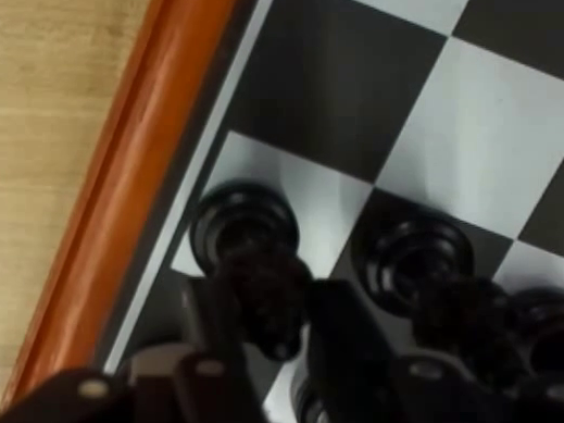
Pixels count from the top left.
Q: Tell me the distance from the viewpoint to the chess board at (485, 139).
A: 8.3 inches
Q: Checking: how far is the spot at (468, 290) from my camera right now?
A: 6.9 inches
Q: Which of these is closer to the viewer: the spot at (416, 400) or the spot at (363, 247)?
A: The spot at (416, 400)
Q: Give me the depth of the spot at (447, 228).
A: 8.2 inches
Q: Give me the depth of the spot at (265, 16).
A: 7.7 inches
